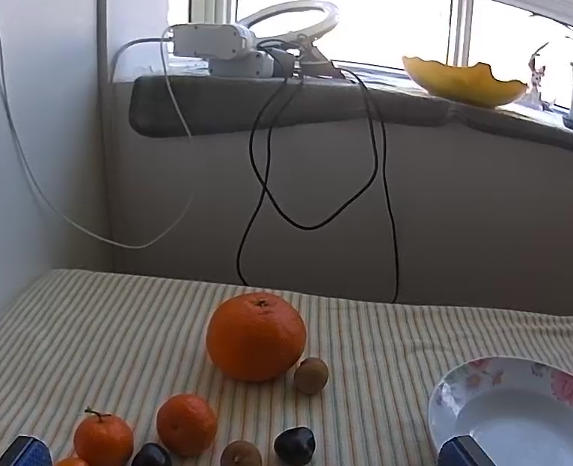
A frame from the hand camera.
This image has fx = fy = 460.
[INFO] distant one of the spot at (319, 302), the spot at (502, 157): the spot at (502, 157)
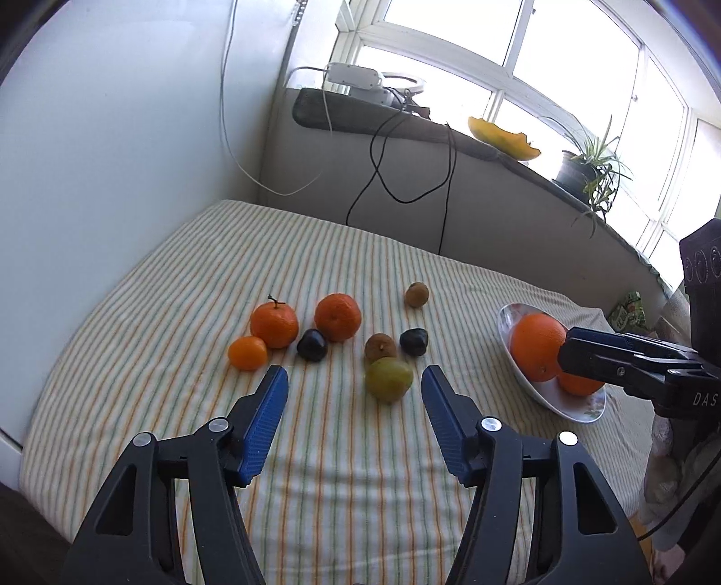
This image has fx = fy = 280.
[INFO] distant one of the spot at (489, 418), the spot at (403, 472): the spot at (403, 472)
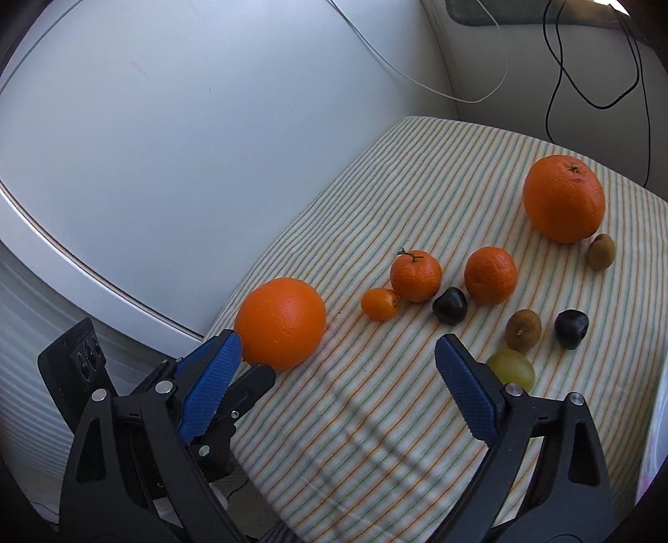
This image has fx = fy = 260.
[INFO] distant one of the spot at (364, 266), the spot at (512, 294): the spot at (364, 266)
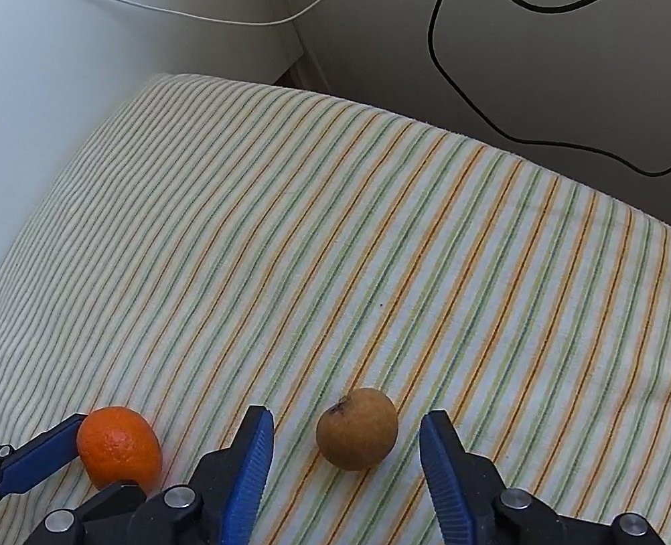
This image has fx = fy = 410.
[INFO] distant one of the spot at (102, 506), the spot at (240, 264): the spot at (240, 264)
